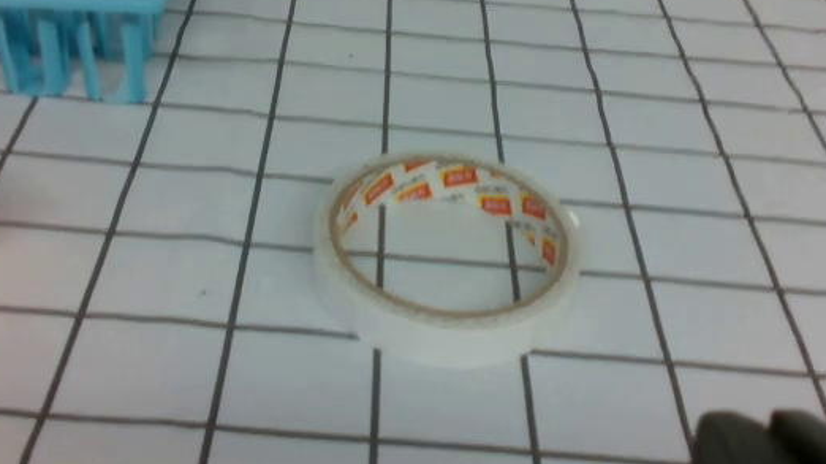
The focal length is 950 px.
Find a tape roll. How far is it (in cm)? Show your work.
Location: (416, 331)
Edges: (314, 261), (578, 261)
Span in the image = 578 − 314 = 264 px
True span ≈ 9.7 cm
Depth = focal length × true span ÷ span in the image = 950 × 9.7 ÷ 264 = 34.9 cm
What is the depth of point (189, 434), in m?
0.300
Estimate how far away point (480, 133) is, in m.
0.439
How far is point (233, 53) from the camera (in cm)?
46.8
